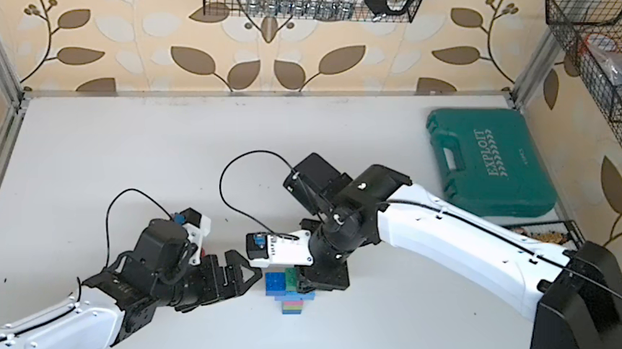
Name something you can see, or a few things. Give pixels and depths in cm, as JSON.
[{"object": "green plastic tool case", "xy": [491, 162], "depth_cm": 103.7}]
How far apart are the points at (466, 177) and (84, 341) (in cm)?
77.2
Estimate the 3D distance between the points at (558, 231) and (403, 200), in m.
0.586
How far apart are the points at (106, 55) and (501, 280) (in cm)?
93.4
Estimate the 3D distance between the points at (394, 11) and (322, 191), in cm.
40.3
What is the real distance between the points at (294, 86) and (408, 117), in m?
0.267
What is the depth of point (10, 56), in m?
1.195
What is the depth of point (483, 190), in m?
1.006
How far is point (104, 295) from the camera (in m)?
0.629
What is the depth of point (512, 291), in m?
0.490
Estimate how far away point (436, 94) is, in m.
1.249
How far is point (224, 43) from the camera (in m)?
1.148
